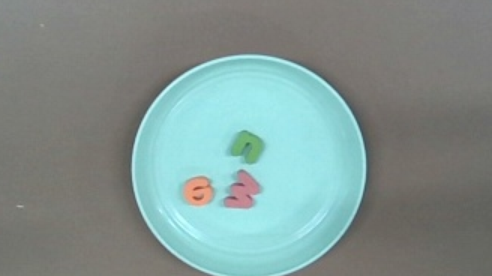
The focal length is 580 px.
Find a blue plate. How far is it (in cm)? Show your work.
Location: (308, 168)
Endpoints: (132, 168), (365, 168)
Size in pixels = 365 - 132 = 233 px
True size ≈ 19.7 cm
Depth = focal length · true size / size in pixels = 580 · 19.7 / 233 = 49.0 cm
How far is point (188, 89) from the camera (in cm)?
48.7
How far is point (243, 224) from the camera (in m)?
0.523
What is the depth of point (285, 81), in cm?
48.8
